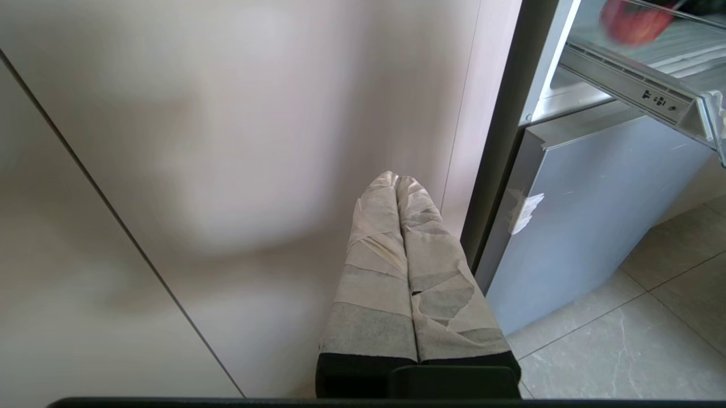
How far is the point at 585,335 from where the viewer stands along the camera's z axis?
3.893 ft

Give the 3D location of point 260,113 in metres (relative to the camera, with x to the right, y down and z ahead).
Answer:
(-0.111, -0.102, 0.403)

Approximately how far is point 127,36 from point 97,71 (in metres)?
0.040

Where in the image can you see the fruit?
[635,22]

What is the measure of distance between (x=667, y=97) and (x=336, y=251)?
49.9 centimetres

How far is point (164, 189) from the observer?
1.359 ft

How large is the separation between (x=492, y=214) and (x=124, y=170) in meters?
0.607

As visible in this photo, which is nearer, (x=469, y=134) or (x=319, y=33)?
(x=319, y=33)

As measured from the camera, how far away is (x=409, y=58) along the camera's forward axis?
0.439 m

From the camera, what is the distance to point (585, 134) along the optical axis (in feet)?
1.881

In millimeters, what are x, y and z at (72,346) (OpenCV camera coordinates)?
(-401, 192, 512)

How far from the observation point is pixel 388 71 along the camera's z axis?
43.8 cm

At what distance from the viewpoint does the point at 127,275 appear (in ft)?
1.544

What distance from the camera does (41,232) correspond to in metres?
0.385

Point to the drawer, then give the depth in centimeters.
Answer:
[641,85], 47.4 centimeters

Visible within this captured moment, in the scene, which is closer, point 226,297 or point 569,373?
point 226,297

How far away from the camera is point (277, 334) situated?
0.734m

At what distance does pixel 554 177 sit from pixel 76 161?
2.112ft

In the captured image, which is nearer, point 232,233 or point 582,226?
point 232,233
